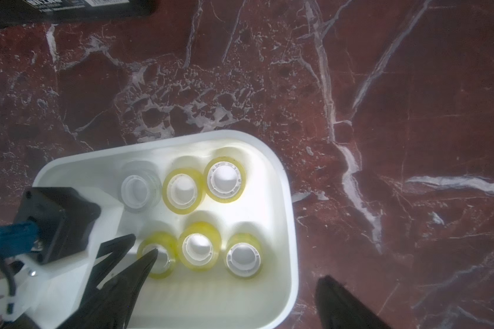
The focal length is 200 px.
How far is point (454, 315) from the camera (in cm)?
20.1
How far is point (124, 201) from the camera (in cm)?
22.8
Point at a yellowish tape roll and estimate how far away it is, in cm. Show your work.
Position in the image: (224, 171)
Edge pixels: (225, 156), (225, 202)
Span in pixels = 202 − 156 = 46 px
Real span ≈ 4.5 cm
Distance = focal length × real span / span in pixels = 200 × 4.5 / 46 = 19.6 cm
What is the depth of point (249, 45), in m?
0.20
